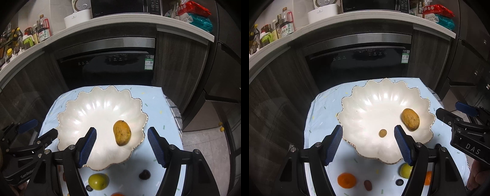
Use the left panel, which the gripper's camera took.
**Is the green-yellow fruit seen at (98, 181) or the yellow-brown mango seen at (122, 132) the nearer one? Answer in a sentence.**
The green-yellow fruit seen at (98, 181) and the yellow-brown mango seen at (122, 132) differ in depth, and the closer of them is the green-yellow fruit.

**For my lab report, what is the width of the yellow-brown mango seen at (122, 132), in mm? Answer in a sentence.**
The true width of the yellow-brown mango seen at (122, 132) is 47 millimeters.

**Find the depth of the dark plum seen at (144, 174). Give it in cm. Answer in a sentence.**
In camera coordinates, the dark plum seen at (144, 174) has a depth of 17.2 centimeters.

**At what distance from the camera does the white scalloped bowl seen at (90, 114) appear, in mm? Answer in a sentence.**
Relative to the camera, the white scalloped bowl seen at (90, 114) sits at a depth of 331 millimeters.

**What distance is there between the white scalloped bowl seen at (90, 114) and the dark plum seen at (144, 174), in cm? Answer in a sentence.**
Taking depth into account, the white scalloped bowl seen at (90, 114) and the dark plum seen at (144, 174) are 26.8 centimeters apart.

